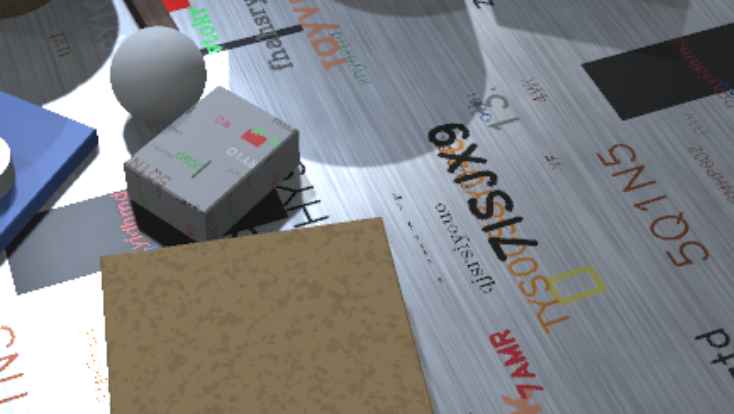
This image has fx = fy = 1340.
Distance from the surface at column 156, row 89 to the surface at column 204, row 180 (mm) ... 48
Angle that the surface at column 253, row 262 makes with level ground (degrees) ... 0
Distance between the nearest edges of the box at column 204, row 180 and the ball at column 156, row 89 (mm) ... 4
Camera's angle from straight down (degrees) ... 41
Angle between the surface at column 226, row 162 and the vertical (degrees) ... 90
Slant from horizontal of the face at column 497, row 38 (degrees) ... 0
